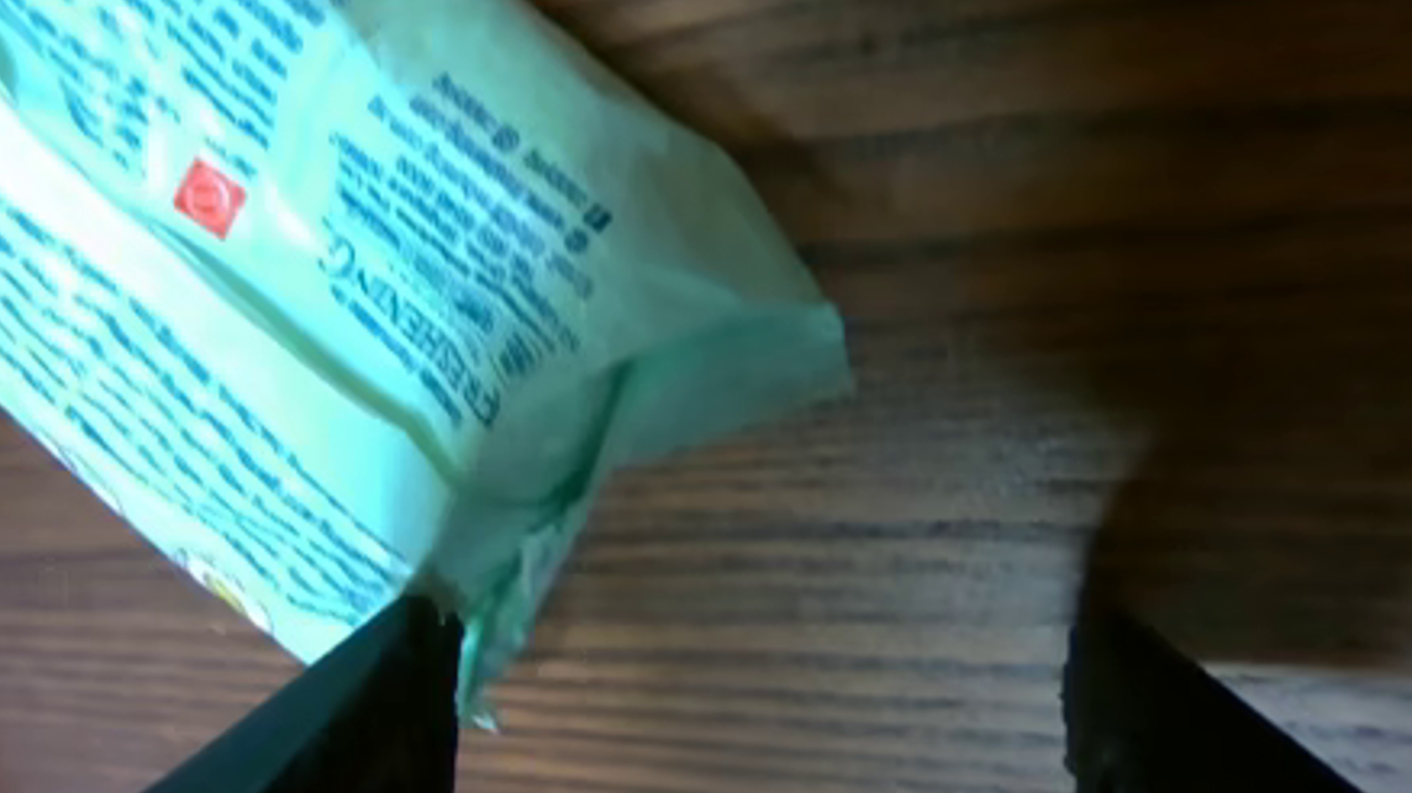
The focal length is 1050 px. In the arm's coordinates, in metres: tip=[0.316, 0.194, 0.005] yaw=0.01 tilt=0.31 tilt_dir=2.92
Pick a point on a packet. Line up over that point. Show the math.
Packet: pixel (323, 256)
Spot straight below the gripper: (823, 568)
Gap right in the picture ≈ -0.041 m
Gap up in the picture ≈ 0.034 m
Picture right, in the arm's axes = (cos(yaw), sin(yaw)) = (cos(0.01), sin(0.01)) = (1.000, 0.010)
Picture up, in the arm's axes = (-sin(yaw), cos(yaw)) = (-0.010, 1.000)
Move = gap right × picture right + gap up × picture up = -0.041 × (1.000, 0.010) + 0.034 × (-0.010, 1.000) = (-0.041, 0.034) m
Target = tip + move = (0.316, 0.194) + (-0.041, 0.034) = (0.275, 0.228) m
Distance to move = √((-0.041)² + 0.034²) = 0.053 m
Lined up before moving (within 0.02 m)? 0.053 ≥ 0.02, so no
